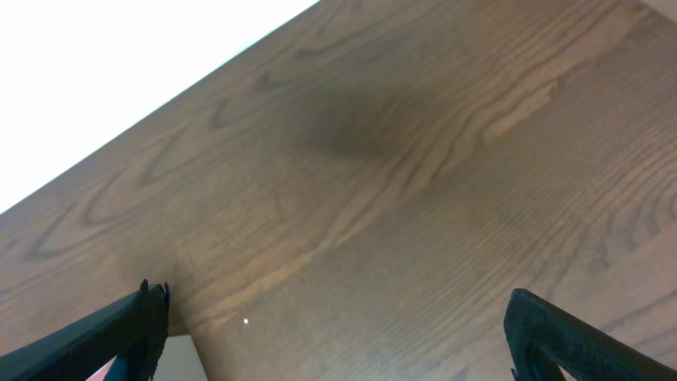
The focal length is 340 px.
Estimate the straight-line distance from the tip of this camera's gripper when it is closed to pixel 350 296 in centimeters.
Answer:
31.4

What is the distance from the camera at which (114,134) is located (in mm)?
548

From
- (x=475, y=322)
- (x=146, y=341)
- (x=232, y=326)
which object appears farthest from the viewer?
(x=232, y=326)

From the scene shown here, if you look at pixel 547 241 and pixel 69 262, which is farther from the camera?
pixel 69 262

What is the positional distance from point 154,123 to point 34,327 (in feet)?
1.077

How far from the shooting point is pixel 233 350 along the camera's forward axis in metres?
0.402

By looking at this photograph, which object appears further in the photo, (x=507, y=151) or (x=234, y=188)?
(x=234, y=188)

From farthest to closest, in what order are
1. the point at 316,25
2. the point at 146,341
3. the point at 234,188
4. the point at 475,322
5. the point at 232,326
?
the point at 316,25
the point at 234,188
the point at 232,326
the point at 475,322
the point at 146,341

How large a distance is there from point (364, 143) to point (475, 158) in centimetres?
14.0

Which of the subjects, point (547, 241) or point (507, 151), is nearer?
point (547, 241)

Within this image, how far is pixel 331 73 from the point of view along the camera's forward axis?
0.503 meters

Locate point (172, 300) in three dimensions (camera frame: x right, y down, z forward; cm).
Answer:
(-20.9, 14.3, 43.8)

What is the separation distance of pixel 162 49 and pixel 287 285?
373 millimetres

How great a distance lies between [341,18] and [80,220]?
1.641 ft

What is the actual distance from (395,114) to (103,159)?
0.457 m

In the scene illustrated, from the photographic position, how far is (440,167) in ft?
1.388

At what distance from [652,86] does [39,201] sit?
2.834ft

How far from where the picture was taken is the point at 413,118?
452 mm

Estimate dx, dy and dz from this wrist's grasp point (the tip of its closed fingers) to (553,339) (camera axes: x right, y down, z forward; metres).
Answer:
(0.049, -0.001, -0.019)

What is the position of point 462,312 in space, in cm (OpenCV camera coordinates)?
(13.7, 13.3, 36.6)

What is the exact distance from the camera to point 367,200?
0.428 meters

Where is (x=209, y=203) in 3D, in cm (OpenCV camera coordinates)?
(-17.3, 2.0, 47.3)

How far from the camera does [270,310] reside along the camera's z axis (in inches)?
16.09

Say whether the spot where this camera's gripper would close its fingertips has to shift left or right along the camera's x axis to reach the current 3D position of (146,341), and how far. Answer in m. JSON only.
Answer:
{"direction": "left", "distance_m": 0.047}

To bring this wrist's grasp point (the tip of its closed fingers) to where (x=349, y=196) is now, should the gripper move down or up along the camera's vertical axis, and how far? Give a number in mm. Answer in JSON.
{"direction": "up", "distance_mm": 26}

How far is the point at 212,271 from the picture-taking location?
0.440 metres

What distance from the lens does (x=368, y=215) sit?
0.422 metres
